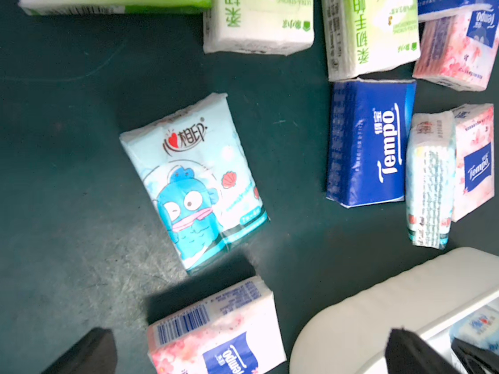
Direction to move the gripper sideways, toward the dark blue Tempo packet @ (371, 105): right.
Moving the dark blue Tempo packet @ (371, 105) over to the teal packet @ (186, 154) requires a horizontal shift in the frame to the left.
